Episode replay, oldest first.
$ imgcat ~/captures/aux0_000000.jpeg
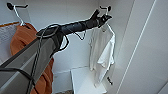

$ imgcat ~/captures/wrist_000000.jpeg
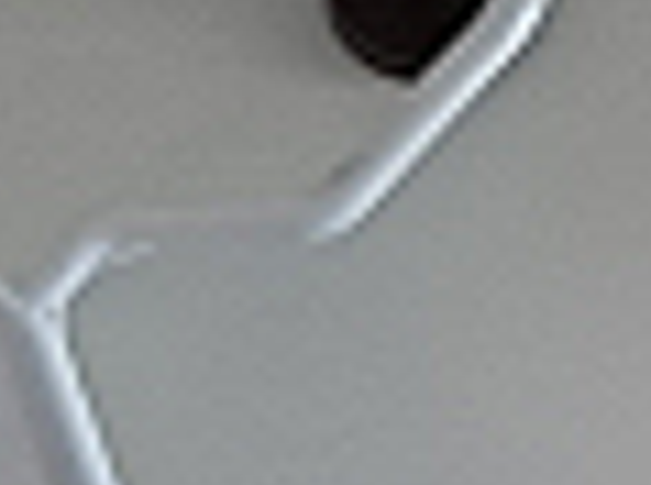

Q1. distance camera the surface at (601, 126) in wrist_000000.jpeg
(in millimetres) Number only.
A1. 221

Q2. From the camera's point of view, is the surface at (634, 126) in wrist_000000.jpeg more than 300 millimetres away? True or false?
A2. false

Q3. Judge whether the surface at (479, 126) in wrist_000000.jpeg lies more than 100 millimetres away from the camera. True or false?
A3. true

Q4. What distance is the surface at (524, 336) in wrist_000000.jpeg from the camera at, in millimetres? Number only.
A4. 205

